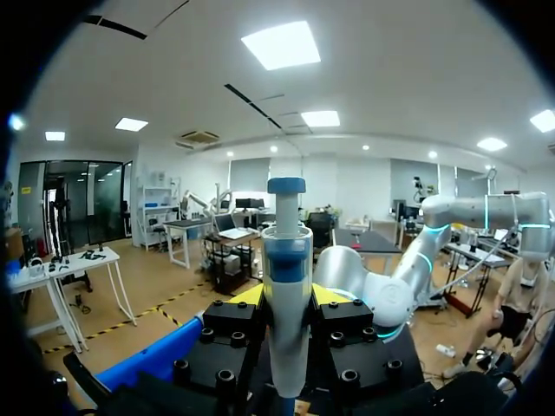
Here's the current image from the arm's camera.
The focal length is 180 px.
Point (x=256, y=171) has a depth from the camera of 5.893 metres.
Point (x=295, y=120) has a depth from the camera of 3.049 metres.
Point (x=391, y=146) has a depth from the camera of 3.569 metres.
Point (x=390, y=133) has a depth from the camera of 3.015 metres.
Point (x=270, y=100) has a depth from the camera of 2.267 metres.
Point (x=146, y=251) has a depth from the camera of 3.247 metres.
